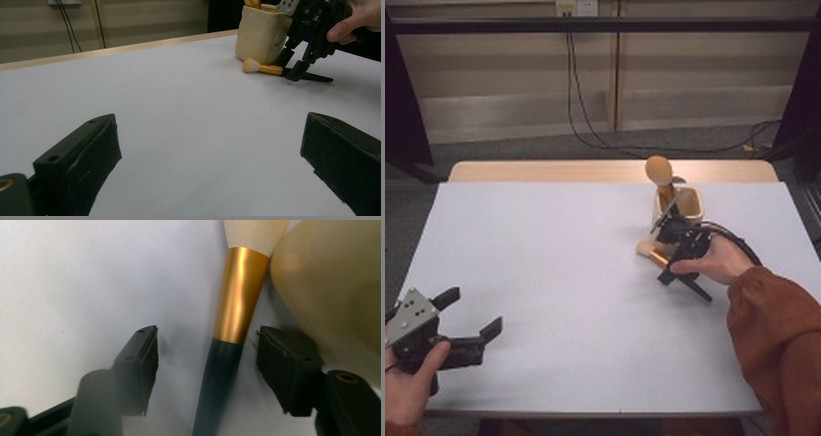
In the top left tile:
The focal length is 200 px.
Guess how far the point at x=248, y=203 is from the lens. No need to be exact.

7 in

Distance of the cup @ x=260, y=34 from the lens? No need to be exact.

15 in

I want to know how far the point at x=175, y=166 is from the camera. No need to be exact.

8 in

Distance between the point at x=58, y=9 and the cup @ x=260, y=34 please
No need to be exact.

51 in

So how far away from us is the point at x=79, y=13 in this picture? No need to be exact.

49 in

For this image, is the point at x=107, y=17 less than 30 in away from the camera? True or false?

false

